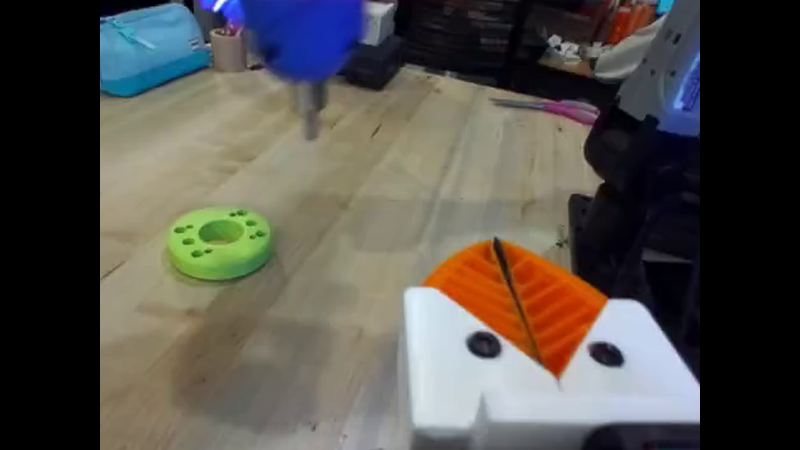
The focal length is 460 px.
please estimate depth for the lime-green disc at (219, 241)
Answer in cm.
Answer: 43.8
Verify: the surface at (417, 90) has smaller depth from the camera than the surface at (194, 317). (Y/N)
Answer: N
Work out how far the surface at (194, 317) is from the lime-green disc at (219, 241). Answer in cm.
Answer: 9.4
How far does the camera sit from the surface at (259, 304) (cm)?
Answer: 38.7
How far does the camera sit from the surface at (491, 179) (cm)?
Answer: 63.9
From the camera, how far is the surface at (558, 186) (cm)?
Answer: 64.7
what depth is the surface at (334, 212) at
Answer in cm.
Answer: 51.6
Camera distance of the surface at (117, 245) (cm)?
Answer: 41.9
